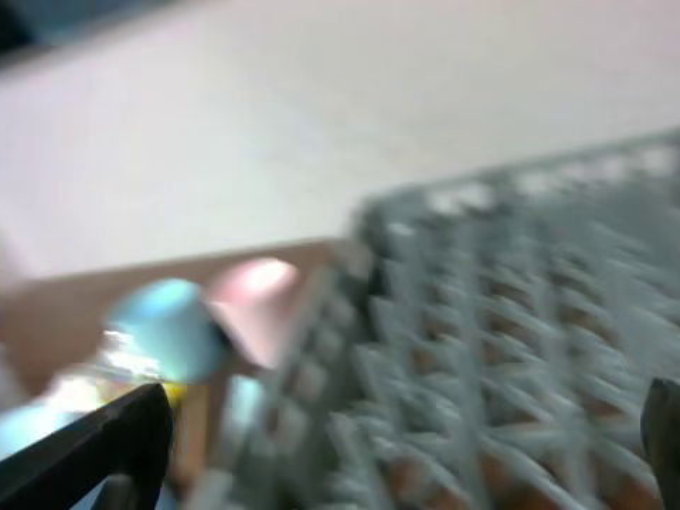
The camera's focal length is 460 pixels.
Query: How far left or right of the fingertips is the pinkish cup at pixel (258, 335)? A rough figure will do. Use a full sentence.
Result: With respect to the gripper tips, the lateral displacement of the pinkish cup at pixel (258, 335) is 14 cm left.
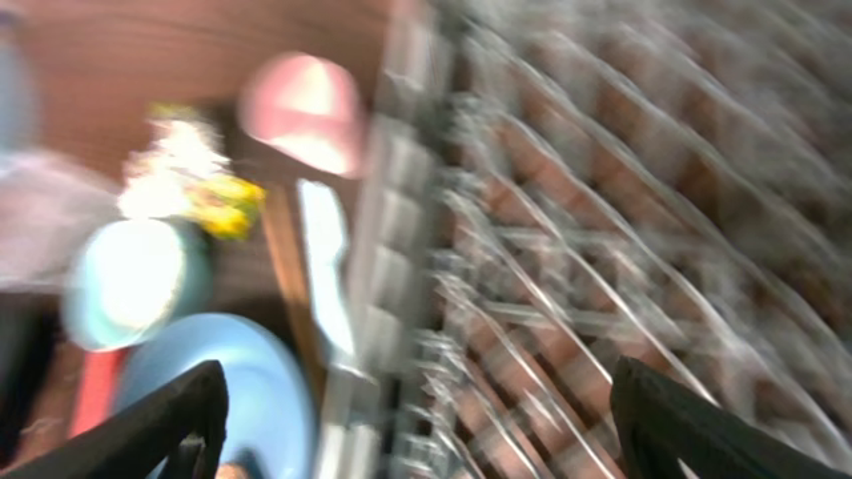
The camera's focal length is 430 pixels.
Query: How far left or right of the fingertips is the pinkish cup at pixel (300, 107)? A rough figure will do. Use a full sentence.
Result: With respect to the gripper tips, the lateral displacement of the pinkish cup at pixel (300, 107) is 10 cm left.
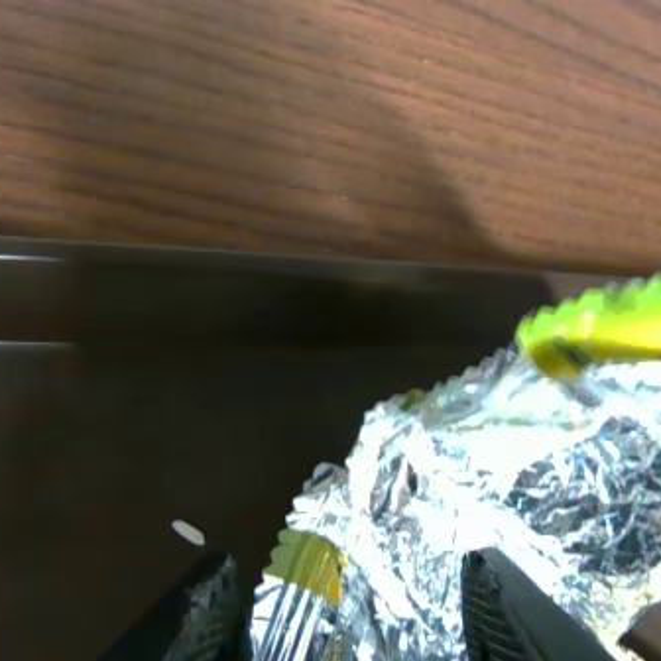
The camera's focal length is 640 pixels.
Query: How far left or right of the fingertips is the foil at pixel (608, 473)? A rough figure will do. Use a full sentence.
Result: With respect to the gripper tips, the lateral displacement of the foil at pixel (608, 473) is 4 cm right.
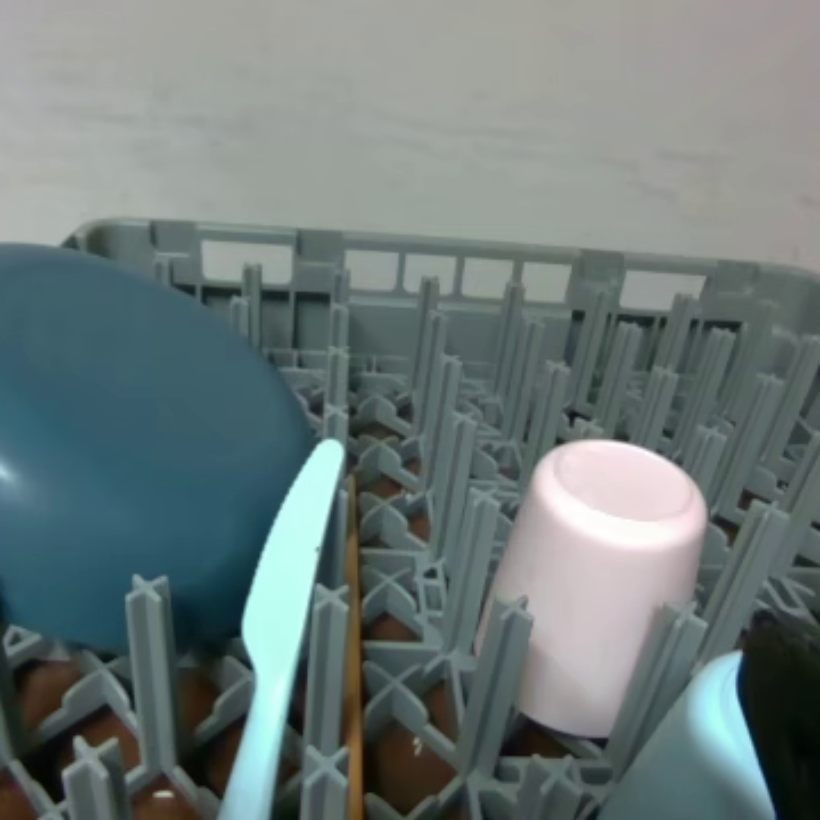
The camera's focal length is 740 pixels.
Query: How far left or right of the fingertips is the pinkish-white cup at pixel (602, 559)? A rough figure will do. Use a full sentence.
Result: With respect to the gripper tips, the lateral displacement of the pinkish-white cup at pixel (602, 559) is 7 cm right.
